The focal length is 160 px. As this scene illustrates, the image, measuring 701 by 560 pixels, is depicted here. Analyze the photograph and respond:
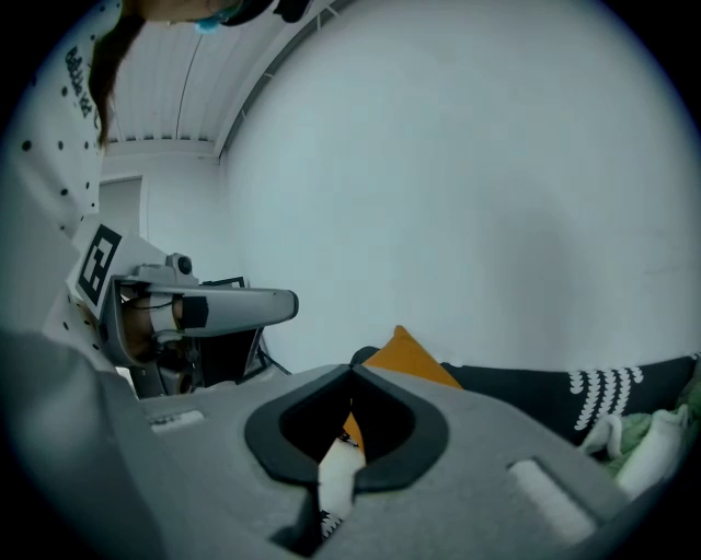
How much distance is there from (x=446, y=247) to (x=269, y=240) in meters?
1.052

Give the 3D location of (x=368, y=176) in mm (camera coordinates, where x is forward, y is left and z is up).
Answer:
(525, -57, 373)

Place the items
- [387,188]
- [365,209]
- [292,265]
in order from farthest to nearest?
[292,265]
[365,209]
[387,188]

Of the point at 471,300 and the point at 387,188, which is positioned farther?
the point at 387,188

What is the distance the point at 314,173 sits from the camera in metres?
0.677

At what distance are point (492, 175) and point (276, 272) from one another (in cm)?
117.7

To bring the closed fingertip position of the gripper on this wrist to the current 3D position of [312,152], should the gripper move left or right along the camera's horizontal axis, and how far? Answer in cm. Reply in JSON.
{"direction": "left", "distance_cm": 18.2}

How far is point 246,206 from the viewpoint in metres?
1.242

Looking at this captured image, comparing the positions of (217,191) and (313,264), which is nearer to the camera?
(313,264)

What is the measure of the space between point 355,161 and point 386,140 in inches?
5.41

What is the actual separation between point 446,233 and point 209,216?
2371 millimetres

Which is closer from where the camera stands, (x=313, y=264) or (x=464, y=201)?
(x=464, y=201)

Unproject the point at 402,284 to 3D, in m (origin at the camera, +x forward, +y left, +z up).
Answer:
(0.532, -0.165, -0.009)

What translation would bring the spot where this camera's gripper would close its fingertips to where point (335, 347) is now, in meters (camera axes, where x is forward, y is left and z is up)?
(0.710, 0.079, -0.283)

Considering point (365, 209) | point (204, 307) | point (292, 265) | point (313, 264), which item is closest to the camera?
point (204, 307)

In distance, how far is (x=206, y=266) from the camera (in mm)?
1539

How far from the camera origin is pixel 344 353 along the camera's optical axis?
0.782 meters

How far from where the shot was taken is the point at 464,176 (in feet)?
1.146

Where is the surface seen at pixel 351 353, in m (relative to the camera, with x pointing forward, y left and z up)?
(0.754, 0.007, -0.343)

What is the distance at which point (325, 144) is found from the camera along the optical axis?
1.986 ft

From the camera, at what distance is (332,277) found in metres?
0.730

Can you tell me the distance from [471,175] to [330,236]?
54.9 cm

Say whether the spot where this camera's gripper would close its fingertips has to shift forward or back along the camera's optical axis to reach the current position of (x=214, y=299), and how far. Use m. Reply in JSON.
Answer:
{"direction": "back", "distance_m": 0.020}

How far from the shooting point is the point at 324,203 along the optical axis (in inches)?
26.56

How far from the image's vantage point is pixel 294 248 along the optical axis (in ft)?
2.881

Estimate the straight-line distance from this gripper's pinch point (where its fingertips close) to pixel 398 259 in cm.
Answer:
46.4

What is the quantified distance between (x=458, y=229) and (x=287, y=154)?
3.165 ft
